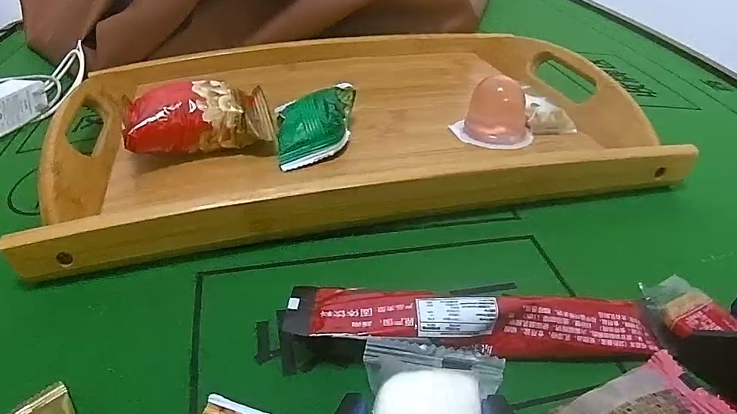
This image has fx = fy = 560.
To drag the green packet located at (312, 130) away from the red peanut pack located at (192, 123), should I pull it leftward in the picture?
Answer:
no
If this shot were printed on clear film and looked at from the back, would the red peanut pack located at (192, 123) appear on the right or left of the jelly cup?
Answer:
right
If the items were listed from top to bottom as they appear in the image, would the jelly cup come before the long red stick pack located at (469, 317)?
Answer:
yes
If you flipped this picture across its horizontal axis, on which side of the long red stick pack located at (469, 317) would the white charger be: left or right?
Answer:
left
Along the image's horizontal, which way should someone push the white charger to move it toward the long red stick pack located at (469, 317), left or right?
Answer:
right
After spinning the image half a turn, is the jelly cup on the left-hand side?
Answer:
yes
